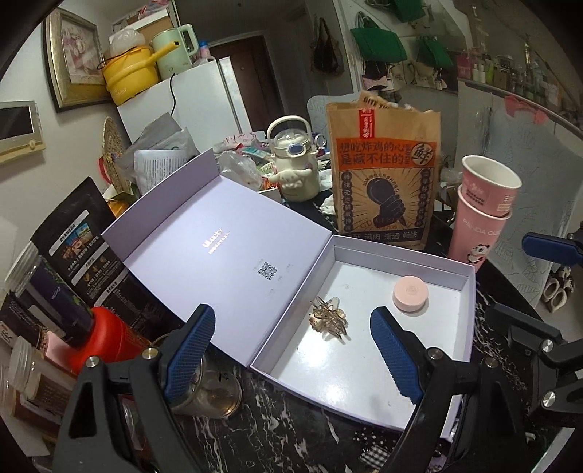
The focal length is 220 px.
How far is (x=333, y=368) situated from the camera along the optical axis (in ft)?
0.794

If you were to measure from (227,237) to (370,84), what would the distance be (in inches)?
72.63

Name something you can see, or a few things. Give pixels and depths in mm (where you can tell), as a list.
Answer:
- red tin (109, 335): 168 mm
- glass jar (209, 395)
- cream kettle (294, 164): 443 mm

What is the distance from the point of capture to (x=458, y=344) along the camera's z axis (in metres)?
0.199

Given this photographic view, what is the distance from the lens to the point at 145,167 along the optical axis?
0.406 m

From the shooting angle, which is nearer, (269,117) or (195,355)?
(195,355)

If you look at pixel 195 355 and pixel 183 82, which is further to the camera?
pixel 183 82

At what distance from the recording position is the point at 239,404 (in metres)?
0.229

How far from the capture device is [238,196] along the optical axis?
346mm

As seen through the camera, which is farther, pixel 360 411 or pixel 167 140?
pixel 167 140

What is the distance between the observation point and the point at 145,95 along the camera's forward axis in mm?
595

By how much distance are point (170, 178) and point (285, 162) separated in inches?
9.67

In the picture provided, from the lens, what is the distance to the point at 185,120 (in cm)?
73.5

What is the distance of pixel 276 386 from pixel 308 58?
2926 millimetres

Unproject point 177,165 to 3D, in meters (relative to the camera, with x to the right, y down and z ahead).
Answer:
(-0.242, -0.175, 0.414)

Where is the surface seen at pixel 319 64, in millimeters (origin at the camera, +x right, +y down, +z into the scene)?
(269, -1724, 1585)

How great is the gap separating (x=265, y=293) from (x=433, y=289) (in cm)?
24.3

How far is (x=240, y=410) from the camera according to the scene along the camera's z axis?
0.222 meters
